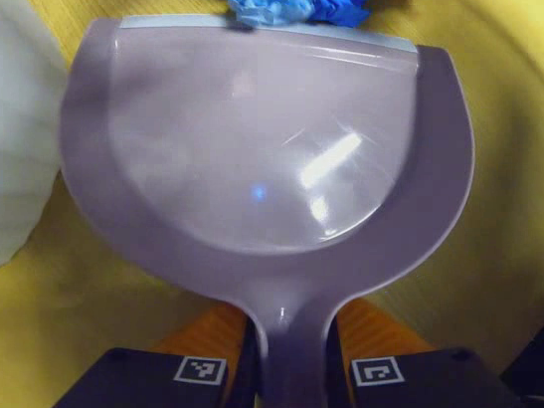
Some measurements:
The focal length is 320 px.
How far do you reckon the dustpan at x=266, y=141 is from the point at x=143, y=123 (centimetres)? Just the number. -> 6.6
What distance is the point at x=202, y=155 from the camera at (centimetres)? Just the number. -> 15.7
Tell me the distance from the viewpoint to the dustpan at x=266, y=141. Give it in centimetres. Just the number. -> 16.0
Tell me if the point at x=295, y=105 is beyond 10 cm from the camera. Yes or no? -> yes
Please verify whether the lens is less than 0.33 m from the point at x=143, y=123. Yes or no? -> yes
